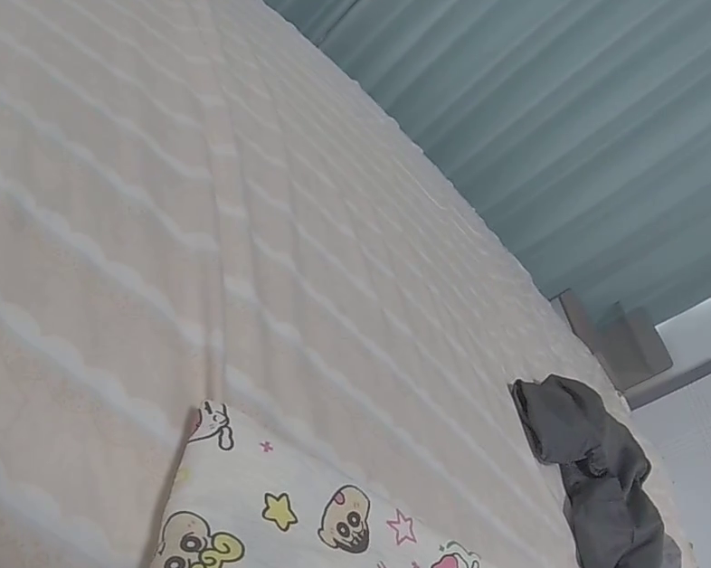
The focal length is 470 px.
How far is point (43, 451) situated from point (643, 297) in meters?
2.223

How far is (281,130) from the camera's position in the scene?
62.7cm

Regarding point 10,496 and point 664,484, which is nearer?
point 10,496

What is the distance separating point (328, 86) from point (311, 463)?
2.926ft

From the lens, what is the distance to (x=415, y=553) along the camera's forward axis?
282mm

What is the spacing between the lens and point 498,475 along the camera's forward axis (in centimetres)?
53.6

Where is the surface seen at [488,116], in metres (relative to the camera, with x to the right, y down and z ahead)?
(0.418, -0.527, 1.491)

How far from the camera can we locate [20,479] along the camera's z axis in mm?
156

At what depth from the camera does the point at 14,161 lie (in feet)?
0.870

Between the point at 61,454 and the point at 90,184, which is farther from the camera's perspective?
the point at 90,184

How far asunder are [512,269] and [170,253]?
1129mm

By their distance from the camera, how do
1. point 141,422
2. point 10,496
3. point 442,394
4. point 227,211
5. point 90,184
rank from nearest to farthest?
point 10,496 → point 141,422 → point 90,184 → point 227,211 → point 442,394

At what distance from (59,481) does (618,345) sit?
2.204 metres

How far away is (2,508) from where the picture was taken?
14.2cm

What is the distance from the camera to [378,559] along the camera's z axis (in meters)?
0.250

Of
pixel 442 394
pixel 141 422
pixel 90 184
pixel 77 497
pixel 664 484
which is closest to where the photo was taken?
pixel 77 497

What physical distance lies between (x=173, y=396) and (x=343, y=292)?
0.836ft

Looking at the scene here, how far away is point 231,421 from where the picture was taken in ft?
0.795

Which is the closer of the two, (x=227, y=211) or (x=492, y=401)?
(x=227, y=211)

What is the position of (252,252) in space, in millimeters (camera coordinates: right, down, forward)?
(-86, -28, 398)

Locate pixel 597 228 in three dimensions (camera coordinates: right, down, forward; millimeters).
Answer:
(886, -231, 1717)

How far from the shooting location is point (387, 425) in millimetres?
406

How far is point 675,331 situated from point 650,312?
0.445ft
